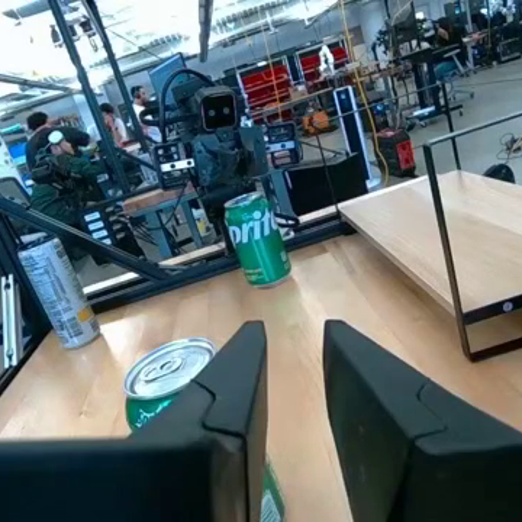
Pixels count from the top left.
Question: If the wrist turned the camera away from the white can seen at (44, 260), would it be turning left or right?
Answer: right

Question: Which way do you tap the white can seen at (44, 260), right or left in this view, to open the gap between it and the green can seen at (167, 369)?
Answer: left

